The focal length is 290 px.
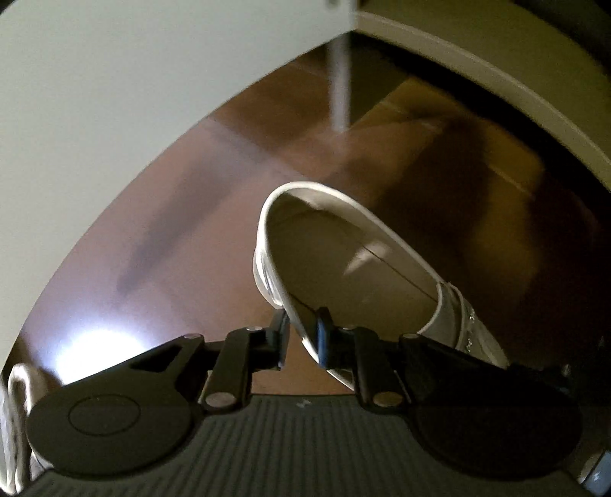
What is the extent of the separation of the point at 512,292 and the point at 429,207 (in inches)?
3.79

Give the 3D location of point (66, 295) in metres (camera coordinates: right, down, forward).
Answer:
(-0.247, 0.047, 0.212)

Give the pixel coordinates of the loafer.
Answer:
(343, 260)

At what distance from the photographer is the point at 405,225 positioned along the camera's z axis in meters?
0.205

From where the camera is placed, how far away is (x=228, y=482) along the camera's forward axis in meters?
0.035

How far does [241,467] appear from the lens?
0.129ft

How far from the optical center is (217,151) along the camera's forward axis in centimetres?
25.0

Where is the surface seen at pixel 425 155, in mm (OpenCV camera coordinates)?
(106, -83, 227)

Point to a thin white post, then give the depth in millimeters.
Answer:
(340, 88), 223 millimeters

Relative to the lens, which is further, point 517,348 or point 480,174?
point 480,174

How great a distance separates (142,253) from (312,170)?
0.535 feet

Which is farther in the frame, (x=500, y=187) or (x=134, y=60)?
(x=500, y=187)

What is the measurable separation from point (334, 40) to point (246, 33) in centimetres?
9.5

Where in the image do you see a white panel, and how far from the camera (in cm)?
(115, 96), 8.8 cm

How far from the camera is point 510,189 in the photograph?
20.7 cm

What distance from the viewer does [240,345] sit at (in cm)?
8.7

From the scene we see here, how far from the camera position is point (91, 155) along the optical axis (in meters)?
0.097

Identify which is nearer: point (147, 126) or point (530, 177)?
point (147, 126)

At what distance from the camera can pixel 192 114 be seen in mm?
128

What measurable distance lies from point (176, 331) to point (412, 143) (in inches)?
9.94
